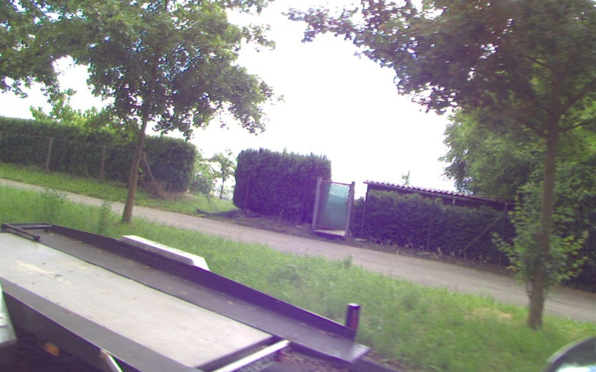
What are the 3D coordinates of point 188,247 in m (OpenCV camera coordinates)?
(-1.71, 0.94, 7.73)

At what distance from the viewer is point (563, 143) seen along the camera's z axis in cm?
644

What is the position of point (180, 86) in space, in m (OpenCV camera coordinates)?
(-2.07, -1.69, 8.64)

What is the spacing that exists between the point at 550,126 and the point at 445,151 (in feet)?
41.8

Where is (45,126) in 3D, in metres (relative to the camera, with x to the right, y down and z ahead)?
(-11.50, -2.62, 22.46)

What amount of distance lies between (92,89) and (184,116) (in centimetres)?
201

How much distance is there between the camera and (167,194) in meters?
19.2

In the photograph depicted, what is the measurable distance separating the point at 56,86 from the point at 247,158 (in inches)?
251

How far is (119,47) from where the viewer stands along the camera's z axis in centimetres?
724

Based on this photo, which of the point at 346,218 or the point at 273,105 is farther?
the point at 346,218

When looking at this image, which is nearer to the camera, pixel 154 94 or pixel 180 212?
pixel 154 94

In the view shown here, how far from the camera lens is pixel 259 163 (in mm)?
17105

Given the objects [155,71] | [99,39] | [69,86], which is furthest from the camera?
[69,86]

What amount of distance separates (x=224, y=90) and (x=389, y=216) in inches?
347

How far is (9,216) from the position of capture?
811cm

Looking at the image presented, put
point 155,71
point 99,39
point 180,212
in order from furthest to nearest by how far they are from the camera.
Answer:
point 180,212, point 155,71, point 99,39

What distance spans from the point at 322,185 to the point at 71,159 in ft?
40.2

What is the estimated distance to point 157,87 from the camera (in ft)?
28.8

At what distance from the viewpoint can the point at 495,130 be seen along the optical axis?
232 inches

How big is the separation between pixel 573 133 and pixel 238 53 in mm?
5439

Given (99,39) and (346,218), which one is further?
(346,218)

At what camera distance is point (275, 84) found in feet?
33.1

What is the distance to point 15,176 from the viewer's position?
21133mm
